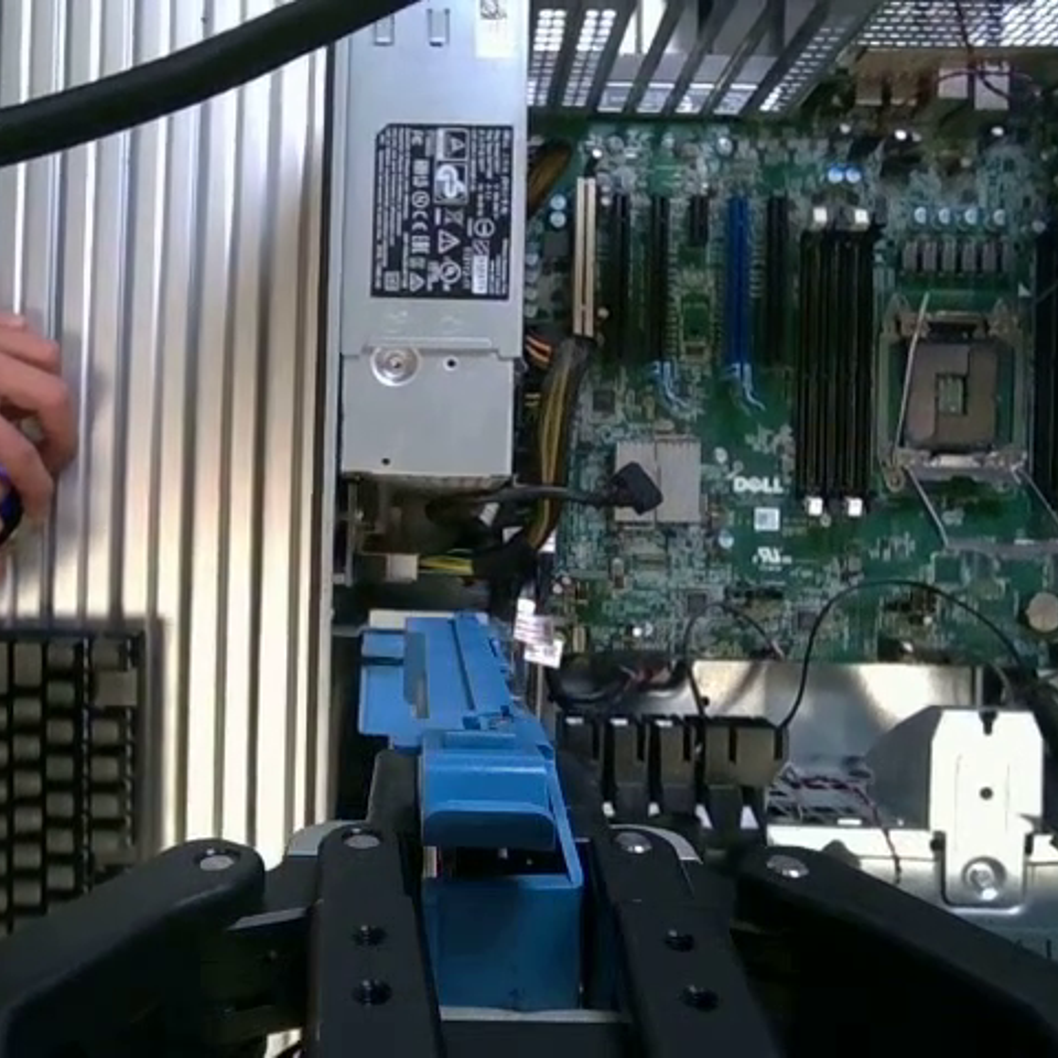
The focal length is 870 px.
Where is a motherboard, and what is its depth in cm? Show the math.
Pixel: (856, 325)
Opposite edges: (821, 122), (821, 609)
Size in pixels = 609 - 122 = 487 px
Physical size ≈ 26.1 cm
Depth = focal length × physical size / size in pixels = 870 × 26.1 / 487 = 46.6 cm
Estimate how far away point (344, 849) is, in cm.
10.6
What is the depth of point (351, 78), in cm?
31.5
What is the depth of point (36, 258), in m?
0.49
